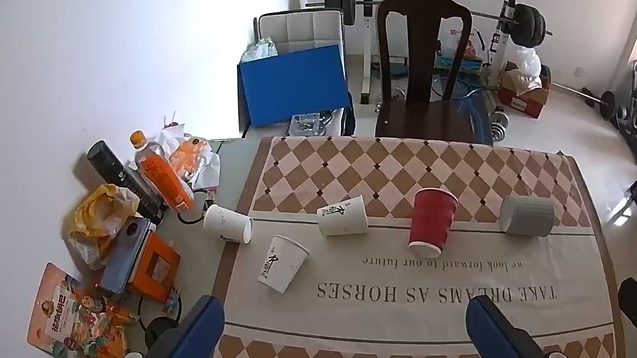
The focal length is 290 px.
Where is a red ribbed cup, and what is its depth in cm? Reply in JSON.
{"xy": [431, 229], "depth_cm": 51.1}
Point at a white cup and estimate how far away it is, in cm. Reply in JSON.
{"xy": [227, 224], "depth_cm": 55.0}
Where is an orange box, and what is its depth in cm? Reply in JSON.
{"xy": [149, 266], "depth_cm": 47.0}
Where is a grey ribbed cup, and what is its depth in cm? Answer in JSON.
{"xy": [527, 215], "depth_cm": 50.3}
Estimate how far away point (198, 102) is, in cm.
85.0
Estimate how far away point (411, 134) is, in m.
1.233
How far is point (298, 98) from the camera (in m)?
1.197
